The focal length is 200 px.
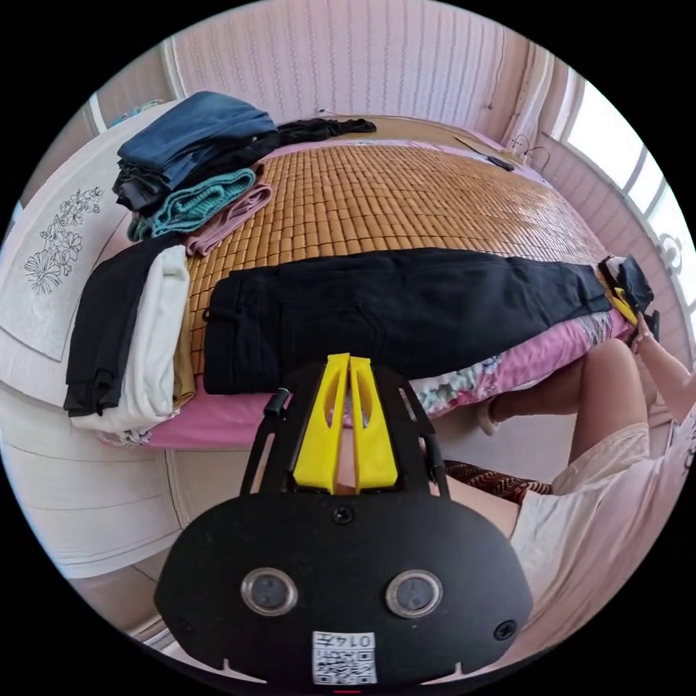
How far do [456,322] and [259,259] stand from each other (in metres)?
0.446

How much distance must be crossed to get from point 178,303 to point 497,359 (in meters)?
0.629

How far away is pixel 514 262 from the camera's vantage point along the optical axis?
396 millimetres

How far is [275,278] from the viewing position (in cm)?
35.7

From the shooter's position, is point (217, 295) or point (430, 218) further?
point (430, 218)

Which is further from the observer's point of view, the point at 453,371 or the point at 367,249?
the point at 367,249

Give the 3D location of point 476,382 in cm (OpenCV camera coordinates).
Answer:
(24.3, 5.3, 34.9)

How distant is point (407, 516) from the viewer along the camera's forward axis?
0.045 meters

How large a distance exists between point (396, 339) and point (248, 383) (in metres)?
0.248

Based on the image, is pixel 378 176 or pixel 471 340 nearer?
pixel 471 340

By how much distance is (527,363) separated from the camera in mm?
356

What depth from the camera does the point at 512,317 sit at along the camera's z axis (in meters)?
0.330

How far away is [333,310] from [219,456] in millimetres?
1095

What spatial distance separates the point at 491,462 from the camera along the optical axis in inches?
33.64

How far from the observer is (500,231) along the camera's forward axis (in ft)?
1.588

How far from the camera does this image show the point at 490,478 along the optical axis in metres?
0.455

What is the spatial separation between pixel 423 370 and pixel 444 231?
0.401 metres

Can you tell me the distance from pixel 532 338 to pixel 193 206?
87.5 centimetres

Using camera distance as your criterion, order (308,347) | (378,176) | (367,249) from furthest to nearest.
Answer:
(378,176)
(367,249)
(308,347)

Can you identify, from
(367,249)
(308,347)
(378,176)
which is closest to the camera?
(308,347)

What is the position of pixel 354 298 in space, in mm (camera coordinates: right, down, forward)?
(6, -98, 343)

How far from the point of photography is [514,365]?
1.157ft

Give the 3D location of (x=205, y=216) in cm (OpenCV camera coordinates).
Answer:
(-37.5, -35.7, 37.0)
